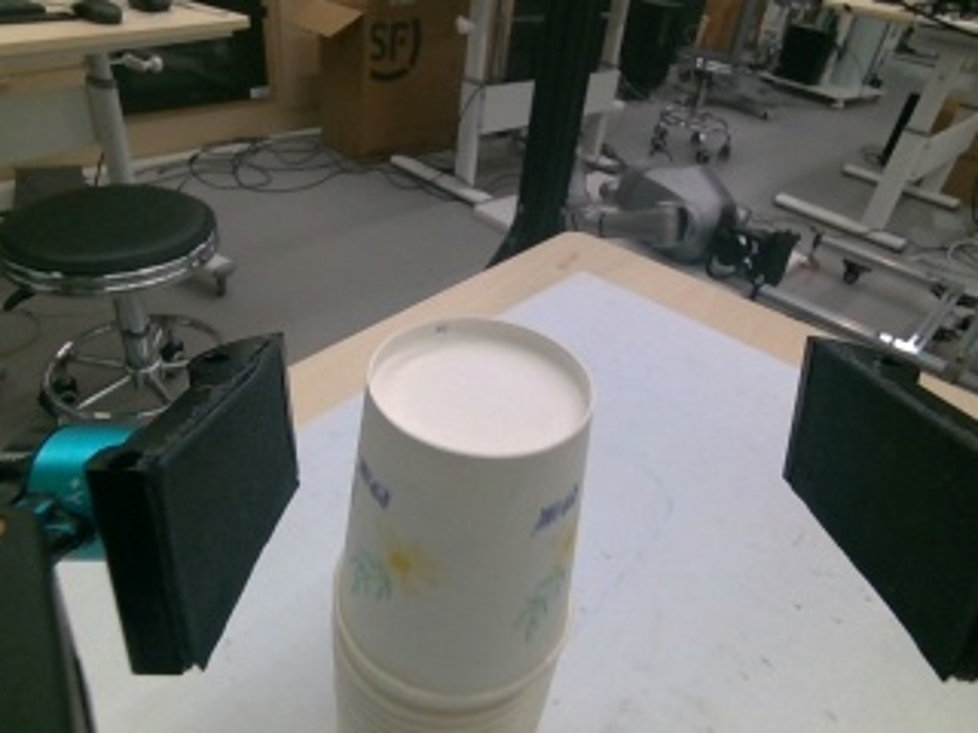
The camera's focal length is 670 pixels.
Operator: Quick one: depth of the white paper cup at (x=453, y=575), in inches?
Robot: The camera is 6 in from the white paper cup at (x=453, y=575).
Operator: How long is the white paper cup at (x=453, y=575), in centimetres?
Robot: Best guess, 10 cm.
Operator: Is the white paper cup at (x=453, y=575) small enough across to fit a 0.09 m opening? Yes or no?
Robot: Yes.
